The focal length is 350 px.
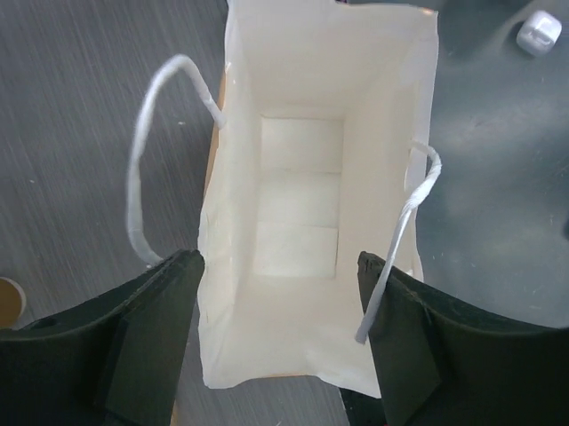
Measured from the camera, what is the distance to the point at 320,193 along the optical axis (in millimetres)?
458

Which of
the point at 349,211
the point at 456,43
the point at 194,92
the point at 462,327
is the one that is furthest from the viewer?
the point at 456,43

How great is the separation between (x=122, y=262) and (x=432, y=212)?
41.6 cm

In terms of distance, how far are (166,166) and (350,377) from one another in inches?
13.35

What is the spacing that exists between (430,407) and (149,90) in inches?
17.57

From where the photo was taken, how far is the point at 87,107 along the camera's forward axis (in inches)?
16.63

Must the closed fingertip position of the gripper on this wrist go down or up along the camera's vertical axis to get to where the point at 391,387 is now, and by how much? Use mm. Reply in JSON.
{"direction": "down", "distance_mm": 35}

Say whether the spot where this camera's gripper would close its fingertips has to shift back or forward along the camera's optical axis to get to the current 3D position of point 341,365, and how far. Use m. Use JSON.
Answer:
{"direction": "forward", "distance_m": 0.063}

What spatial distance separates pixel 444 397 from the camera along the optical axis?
74 millimetres

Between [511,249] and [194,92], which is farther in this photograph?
[511,249]

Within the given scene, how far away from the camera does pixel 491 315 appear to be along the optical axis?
0.08 m

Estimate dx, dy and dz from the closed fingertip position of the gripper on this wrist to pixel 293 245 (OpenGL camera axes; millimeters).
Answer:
(15, -22, -311)

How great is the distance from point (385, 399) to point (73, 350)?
0.10 metres

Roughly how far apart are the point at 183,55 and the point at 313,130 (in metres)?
0.19

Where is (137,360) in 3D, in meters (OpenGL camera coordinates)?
(-0.038, -0.037, -0.088)

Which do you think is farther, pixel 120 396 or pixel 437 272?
pixel 437 272

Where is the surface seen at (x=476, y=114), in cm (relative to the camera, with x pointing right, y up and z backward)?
(26.5, 14.0, -47.8)

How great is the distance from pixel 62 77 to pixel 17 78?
0.166ft

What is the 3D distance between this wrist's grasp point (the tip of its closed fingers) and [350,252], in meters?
0.26

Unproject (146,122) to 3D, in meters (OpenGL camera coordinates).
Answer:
(-0.172, 0.114, -0.430)

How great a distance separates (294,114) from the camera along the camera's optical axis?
1.433 feet

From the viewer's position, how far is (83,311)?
3.29 inches

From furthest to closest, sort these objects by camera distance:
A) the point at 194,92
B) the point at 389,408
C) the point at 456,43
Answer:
the point at 456,43, the point at 194,92, the point at 389,408

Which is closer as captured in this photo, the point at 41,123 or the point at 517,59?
the point at 41,123

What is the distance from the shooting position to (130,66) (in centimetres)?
42.5

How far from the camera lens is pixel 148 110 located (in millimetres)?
427

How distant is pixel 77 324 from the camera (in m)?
0.07
